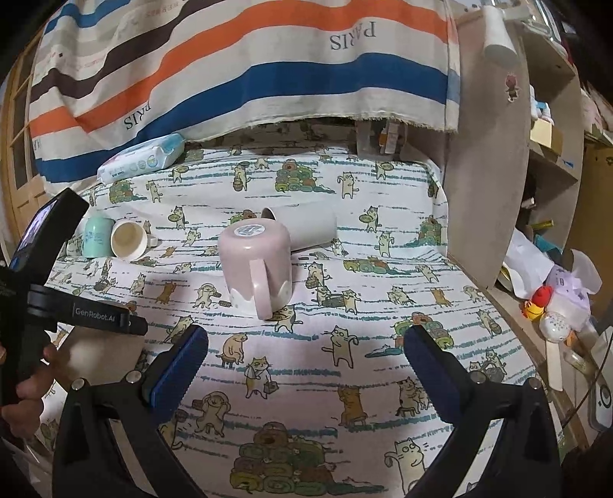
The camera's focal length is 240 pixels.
> For the pink handled mug at (x=254, y=248) and the white mug at (x=130, y=241) to be equally far from the camera by moving only the pink handled mug at (x=254, y=248), should the pink handled mug at (x=254, y=248) go toward the camera or away from the camera?
away from the camera
> With a depth crop keeping only points closer than some threshold, which of the pink handled mug at (x=254, y=248) or the white mug at (x=130, y=241) could be kept while the other is removed?
the pink handled mug
> If the arm must stay on the far side of the pink handled mug at (x=254, y=248) from the white mug at (x=130, y=241), which side of the pink handled mug at (x=254, y=248) should it be on, left or right?
right
> To guard the white mug at (x=130, y=241) against a sideways collision with the pink handled mug at (x=254, y=248), on which side of the white mug at (x=130, y=241) should a bumper go, left or right?
right
